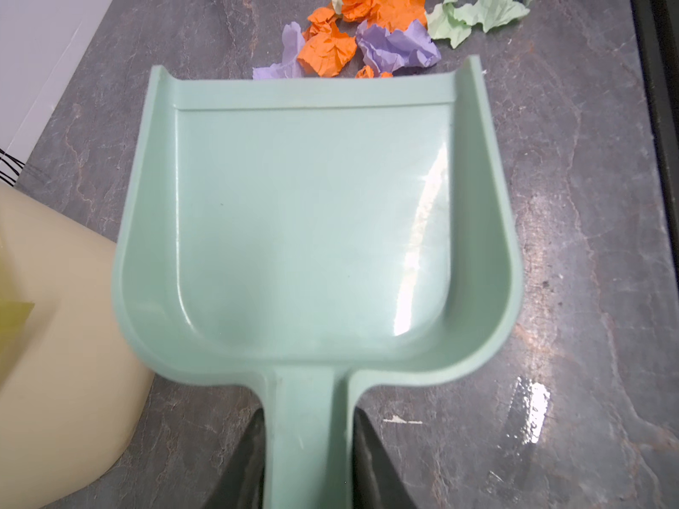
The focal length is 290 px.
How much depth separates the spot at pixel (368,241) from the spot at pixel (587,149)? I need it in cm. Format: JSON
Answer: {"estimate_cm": 11.9}
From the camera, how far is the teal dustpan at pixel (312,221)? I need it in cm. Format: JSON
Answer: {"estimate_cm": 12.7}
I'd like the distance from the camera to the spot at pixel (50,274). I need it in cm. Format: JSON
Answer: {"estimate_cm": 14.4}
